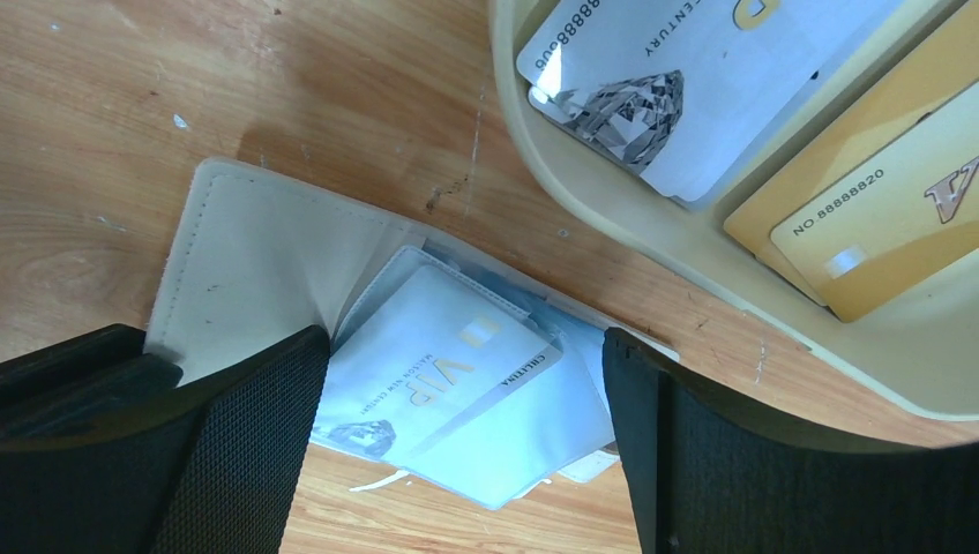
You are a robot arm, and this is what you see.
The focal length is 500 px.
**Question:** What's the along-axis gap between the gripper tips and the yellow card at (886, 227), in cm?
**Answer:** 1.8 centimeters

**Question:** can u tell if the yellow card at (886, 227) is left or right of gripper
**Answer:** right

